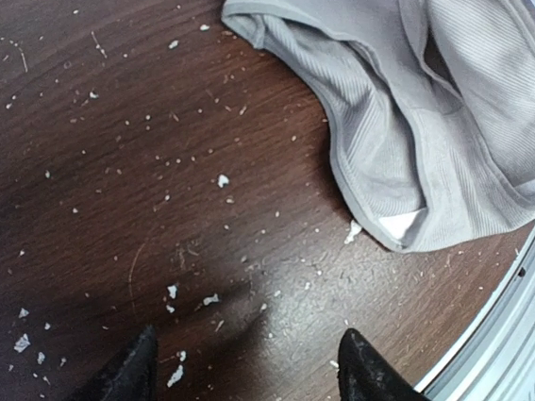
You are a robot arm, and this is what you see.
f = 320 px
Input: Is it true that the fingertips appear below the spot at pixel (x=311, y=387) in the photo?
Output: no
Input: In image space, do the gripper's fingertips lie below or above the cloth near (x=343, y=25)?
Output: below
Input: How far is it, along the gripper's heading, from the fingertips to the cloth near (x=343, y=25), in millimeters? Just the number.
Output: 112
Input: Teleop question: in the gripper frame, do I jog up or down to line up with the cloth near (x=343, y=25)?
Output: up
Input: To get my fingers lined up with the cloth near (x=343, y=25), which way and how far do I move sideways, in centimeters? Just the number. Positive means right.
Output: +5.1
